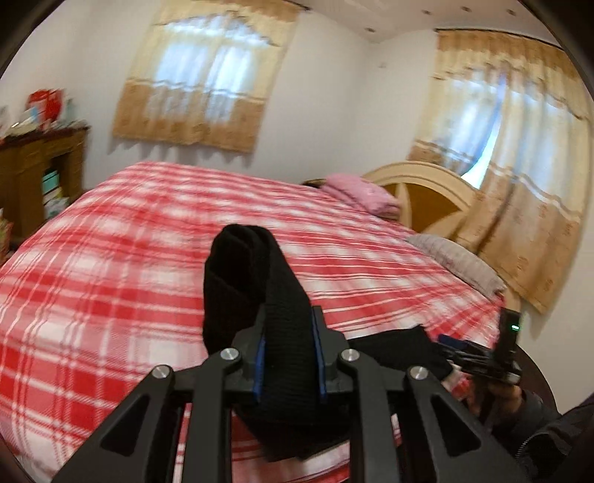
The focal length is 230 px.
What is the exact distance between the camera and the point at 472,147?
1.006m

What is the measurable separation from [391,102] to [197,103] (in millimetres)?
1763

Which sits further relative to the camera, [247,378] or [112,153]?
[112,153]

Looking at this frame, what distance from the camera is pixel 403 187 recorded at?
153.2cm

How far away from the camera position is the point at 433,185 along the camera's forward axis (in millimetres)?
1293

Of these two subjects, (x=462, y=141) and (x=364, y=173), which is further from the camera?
(x=364, y=173)

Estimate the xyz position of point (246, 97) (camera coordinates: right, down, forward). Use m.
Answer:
(-0.404, -1.449, 1.727)

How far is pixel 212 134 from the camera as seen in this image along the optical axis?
1.798 meters

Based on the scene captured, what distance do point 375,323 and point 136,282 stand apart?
1.412 feet

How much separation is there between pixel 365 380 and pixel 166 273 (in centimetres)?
37.1

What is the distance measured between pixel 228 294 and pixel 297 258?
421mm

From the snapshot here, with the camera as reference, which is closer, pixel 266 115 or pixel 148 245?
pixel 148 245

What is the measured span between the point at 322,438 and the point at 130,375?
8.28 inches

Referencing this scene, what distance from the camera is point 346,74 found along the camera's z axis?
74.54 inches

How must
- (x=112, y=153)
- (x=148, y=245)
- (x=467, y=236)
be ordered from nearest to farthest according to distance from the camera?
(x=148, y=245) → (x=467, y=236) → (x=112, y=153)

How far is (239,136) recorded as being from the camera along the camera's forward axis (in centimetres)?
190.5

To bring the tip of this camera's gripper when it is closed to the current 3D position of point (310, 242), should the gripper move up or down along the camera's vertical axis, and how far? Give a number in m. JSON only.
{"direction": "up", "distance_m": 0.070}

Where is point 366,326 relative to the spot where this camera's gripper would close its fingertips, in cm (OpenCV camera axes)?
(14.3, 10.1, 26.4)

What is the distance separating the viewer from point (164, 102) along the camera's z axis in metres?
1.450

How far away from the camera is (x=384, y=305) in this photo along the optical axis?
1.554 feet

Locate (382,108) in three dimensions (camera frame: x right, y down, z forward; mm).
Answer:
(883, -1390, 1724)

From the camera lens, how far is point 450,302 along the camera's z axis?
0.546m

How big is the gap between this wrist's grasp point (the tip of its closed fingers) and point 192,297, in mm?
250

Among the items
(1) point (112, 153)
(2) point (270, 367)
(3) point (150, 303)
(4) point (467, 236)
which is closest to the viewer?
(2) point (270, 367)

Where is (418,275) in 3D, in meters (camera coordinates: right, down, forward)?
(0.467, 0.078, 0.731)

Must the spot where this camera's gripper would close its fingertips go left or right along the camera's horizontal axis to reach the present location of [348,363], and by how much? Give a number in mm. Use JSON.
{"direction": "right", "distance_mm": 20}

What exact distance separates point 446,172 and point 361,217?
28.83 inches
